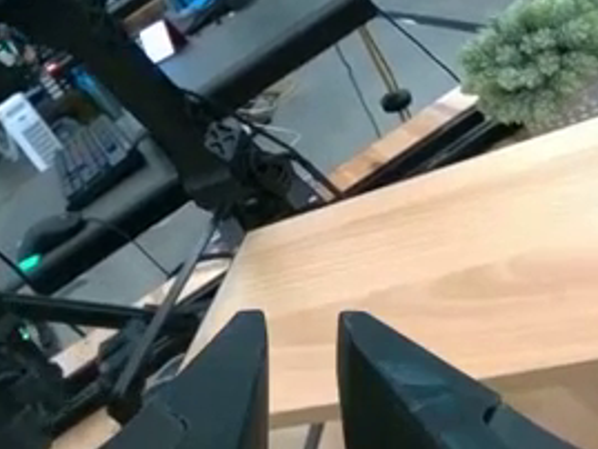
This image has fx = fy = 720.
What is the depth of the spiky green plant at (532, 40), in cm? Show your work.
Real size: about 10.3 cm
Endpoints: (507, 7), (574, 96)
Size in pixels = sqrt((574 - 507)^2 + (96 - 7)^2) = 111 px
Distance = focal length * real size / size in pixels = 720 * 10.3 / 111 = 66.8 cm
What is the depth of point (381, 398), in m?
0.081
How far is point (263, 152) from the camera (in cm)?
74.0
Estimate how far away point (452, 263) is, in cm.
38.9
